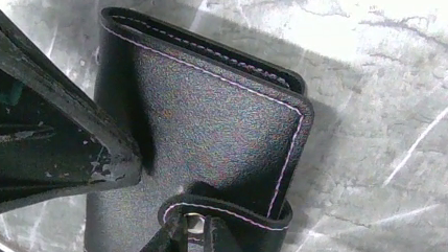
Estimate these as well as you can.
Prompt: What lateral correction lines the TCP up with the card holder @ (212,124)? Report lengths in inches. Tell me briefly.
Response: 0.2 inches to the right or so.

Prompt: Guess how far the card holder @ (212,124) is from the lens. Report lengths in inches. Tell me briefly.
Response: Close to 5.3 inches.

